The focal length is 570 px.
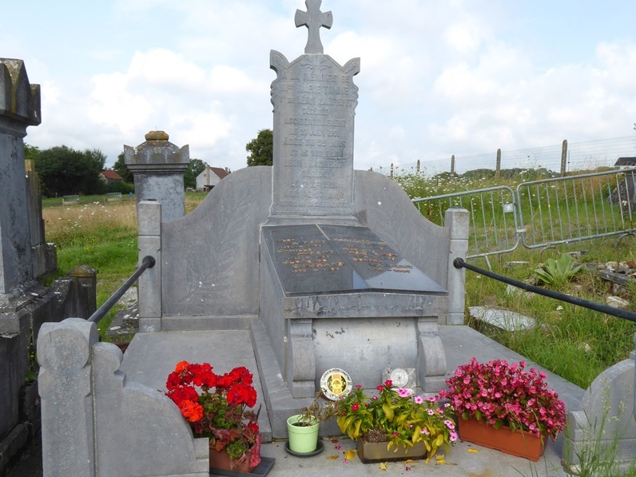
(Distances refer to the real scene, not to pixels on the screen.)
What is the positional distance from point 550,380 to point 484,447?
4.09ft

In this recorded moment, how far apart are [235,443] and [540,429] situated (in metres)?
1.56

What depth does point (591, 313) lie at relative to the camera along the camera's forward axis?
5403 mm

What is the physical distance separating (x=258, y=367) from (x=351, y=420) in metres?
1.47

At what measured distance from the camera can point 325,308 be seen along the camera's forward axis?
3501mm

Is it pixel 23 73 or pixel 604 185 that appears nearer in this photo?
pixel 23 73

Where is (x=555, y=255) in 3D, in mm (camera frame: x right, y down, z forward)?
(3557, 251, 8347)

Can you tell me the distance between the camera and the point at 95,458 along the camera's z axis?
2621 millimetres

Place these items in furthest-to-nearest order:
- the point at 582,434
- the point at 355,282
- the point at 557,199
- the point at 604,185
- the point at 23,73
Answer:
the point at 604,185
the point at 557,199
the point at 23,73
the point at 355,282
the point at 582,434

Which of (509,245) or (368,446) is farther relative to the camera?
(509,245)

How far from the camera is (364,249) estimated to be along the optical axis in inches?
179

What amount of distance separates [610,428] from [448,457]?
835mm

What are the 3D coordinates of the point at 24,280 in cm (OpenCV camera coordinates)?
(-226, 32, 447)

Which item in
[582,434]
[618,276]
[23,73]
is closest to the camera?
[582,434]

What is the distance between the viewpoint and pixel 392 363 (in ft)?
12.1

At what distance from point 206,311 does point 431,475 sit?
10.7 ft

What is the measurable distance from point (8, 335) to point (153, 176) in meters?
5.14

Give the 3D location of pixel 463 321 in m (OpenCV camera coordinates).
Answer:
(1.53, 0.87, 5.87)

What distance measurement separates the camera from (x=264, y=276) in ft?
17.1

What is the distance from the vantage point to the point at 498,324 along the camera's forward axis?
5.46m

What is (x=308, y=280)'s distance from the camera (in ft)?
12.2

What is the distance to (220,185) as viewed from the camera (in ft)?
18.1
